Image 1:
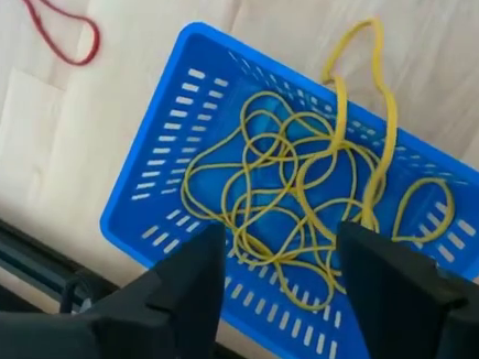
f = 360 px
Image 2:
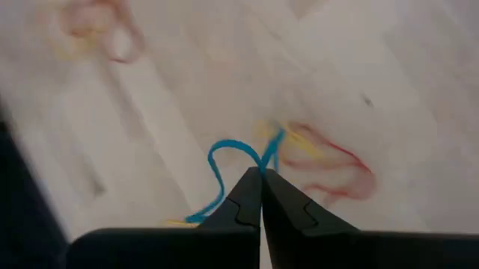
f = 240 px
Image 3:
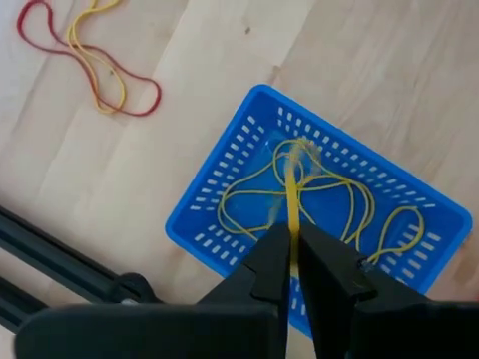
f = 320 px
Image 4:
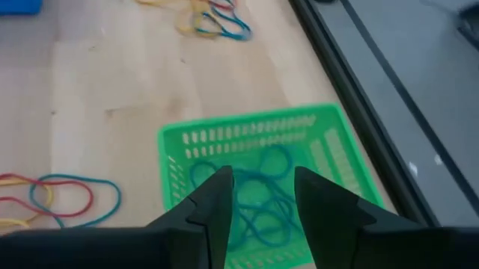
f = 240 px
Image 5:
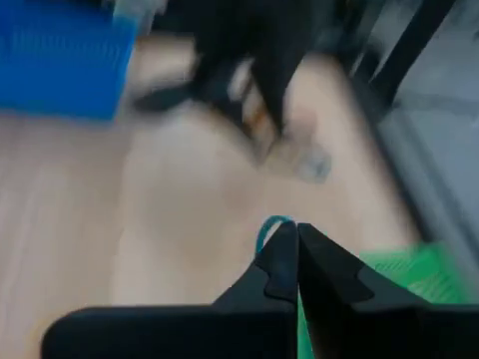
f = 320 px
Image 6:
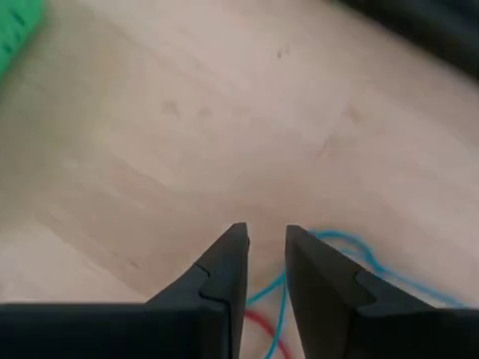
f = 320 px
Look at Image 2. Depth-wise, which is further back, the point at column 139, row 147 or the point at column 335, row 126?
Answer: The point at column 139, row 147.
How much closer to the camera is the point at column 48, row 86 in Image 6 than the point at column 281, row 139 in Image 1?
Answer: 3.6 cm.
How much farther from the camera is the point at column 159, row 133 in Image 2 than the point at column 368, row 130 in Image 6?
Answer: 11.6 cm.
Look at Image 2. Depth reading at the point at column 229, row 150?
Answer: Approximately 23.8 cm.
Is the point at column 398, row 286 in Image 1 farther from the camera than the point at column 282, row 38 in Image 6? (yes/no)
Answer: No.
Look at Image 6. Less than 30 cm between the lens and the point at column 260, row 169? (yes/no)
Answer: Yes.
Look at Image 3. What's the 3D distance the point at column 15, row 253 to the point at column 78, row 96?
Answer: Approximately 13.7 cm.
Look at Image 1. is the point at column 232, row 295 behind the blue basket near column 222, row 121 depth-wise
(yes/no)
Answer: No.
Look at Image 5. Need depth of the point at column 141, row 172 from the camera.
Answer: Approximately 32.6 cm.
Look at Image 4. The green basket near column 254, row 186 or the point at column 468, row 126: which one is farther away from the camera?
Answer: The point at column 468, row 126.
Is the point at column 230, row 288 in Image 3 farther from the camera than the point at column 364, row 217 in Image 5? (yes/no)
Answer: No.
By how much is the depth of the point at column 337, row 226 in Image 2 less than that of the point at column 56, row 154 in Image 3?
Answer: 22.3 cm.
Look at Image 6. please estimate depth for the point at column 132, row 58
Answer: Approximately 15.3 cm.
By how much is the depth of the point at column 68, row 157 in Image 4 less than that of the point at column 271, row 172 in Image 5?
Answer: 14.6 cm.
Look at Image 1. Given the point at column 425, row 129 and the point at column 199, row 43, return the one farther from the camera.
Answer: The point at column 425, row 129.
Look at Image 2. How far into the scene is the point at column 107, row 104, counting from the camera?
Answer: Approximately 27.4 cm.
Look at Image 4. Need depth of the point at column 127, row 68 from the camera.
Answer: Approximately 26.4 cm.
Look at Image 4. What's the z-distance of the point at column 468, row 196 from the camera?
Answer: Approximately 123.6 cm.
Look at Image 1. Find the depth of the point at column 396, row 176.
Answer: Approximately 18.7 cm.
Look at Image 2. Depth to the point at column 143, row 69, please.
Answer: Approximately 25.7 cm.
